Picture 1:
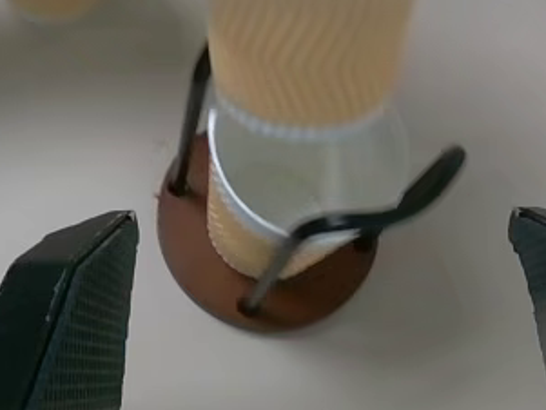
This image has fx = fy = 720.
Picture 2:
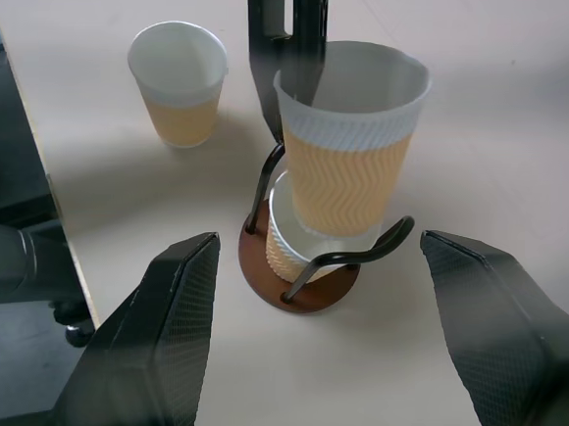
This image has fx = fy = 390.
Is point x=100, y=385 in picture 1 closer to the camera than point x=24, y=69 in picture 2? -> Yes.
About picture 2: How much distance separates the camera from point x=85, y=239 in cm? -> 31.1 centimeters.
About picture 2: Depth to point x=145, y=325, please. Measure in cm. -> 6.2 centimeters.
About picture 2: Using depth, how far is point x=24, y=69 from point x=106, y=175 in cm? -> 14.5 centimeters.
